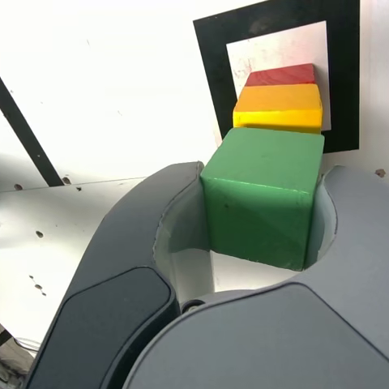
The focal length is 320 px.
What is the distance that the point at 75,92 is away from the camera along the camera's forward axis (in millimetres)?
254

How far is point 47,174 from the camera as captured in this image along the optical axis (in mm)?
316

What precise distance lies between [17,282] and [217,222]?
1.465 feet

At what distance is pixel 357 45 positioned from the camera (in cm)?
18.5

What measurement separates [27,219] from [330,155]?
325 mm

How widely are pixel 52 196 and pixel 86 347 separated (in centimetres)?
30.0

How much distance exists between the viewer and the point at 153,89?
235 millimetres

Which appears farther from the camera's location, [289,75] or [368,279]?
[289,75]

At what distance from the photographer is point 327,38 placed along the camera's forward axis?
187 millimetres

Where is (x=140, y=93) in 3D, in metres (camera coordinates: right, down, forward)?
(-0.040, -0.076, 0.240)

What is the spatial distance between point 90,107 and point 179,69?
0.273 ft

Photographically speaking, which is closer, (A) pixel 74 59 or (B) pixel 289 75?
(B) pixel 289 75

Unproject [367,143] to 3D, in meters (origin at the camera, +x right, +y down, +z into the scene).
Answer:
(0.122, -0.036, 0.217)

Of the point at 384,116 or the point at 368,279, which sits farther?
the point at 384,116

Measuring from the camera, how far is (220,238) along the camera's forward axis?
0.119 metres

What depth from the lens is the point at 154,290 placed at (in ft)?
0.231

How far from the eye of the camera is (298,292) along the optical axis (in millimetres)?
60
